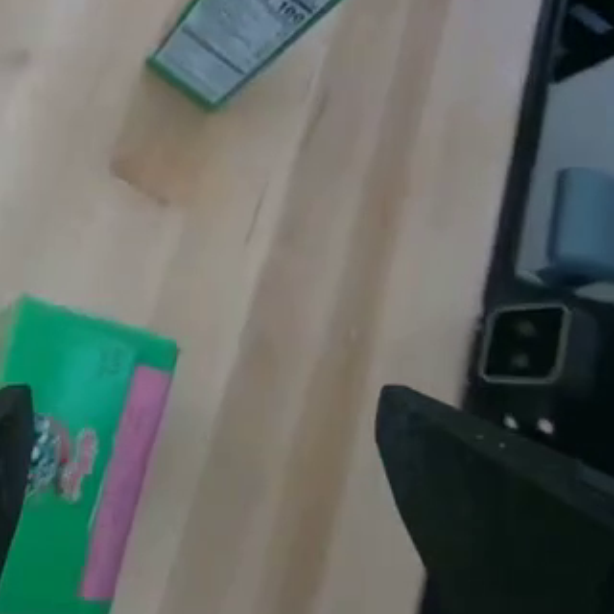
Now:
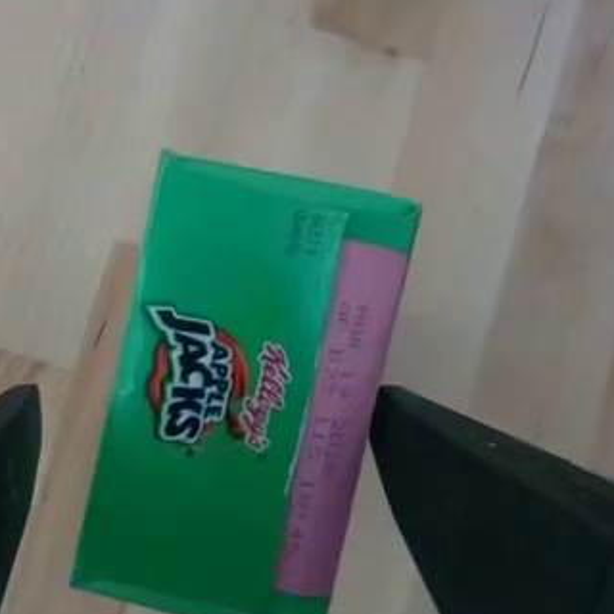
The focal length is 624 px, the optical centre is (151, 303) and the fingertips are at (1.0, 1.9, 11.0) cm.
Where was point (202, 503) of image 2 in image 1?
[33, 538]
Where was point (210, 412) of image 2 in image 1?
[42, 475]
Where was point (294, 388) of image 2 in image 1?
[98, 461]
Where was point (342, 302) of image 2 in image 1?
[130, 405]
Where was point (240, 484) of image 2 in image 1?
[59, 524]
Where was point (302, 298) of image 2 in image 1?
[106, 402]
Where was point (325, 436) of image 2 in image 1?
[115, 493]
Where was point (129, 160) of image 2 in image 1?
out of view
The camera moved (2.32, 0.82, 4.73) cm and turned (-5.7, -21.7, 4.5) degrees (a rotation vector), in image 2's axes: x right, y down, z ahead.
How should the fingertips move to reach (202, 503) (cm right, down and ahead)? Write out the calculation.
Match in image 1: (33, 538)
Lens distortion: small
Corrected for the turn = (33, 538) rotated by (5.7, 21.7, -4.5) degrees = (288, 469)
Parallax in x = 288 - 202 = 86 px
Pixels from centre = 288 - 151 = 137 px
Depth = (focal length * move right - pixels from centre * move ahead) / parallax = (624 * 2.32 - 137 * 4.73) / 86 = (1447.68 - 648.01) / 86 = 799.67 / 86 = 9.3 cm
Right of the camera = (x - centre x) * depth / focal length = (202 - 151) * 9.3 / 624 = 0.8 cm
Down from the camera = (y - centre y) * depth / focal length = (503 - 303) * 9.3 / 624 = 3.0 cm
From the fingertips = (right, down, depth) - fingertips = (0.8, 3.0, 9.3) - (1.0, 1.9, 11.0) = (-0.2, 1.1, -1.7) cm
Would the fingertips close on that exact spot? yes
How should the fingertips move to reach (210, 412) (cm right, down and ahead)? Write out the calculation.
Match in image 1: (42, 475)
Lens distortion: small
Corrected for the turn = (42, 475) rotated by (5.7, 21.7, -4.5) degrees = (292, 409)
Parallax in x = 292 - 210 = 82 px
Pixels from centre = 292 - 151 = 141 px
Depth = (focal length * move right - pixels from centre * move ahead) / parallax = (624 * 2.32 - 141 * 4.73) / 82 = (1447.68 - 666.93) / 82 = 780.75 / 82 = 9.5 cm
Right of the camera = (x - centre x) * depth / focal length = (210 - 151) * 9.5 / 624 = 0.9 cm
Down from the camera = (y - centre y) * depth / focal length = (412 - 303) * 9.5 / 624 = 1.7 cm
From the fingertips = (right, down, depth) - fingertips = (0.9, 1.7, 9.5) - (1.0, 1.9, 11.0) = (-0.1, -0.2, -1.5) cm
Would the fingertips close on that exact spot? yes
